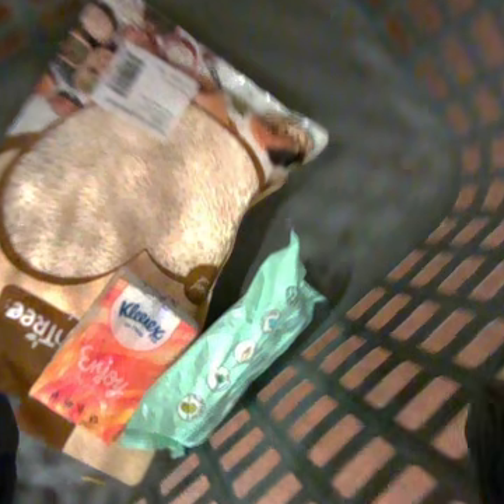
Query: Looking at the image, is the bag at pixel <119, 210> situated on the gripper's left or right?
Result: Left.
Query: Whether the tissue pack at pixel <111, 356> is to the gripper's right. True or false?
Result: False.
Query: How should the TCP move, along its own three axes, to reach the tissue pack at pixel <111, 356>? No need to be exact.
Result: Left 6 centimeters, down 7 centimeters, forward 10 centimeters.
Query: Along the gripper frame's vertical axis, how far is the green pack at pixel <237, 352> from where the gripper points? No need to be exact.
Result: Down 7 centimeters.
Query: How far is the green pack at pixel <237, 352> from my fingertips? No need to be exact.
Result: About 13 centimeters.
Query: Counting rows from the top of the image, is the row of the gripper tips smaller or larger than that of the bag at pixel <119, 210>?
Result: Larger.
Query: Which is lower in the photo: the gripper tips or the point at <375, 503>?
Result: The point at <375, 503>.
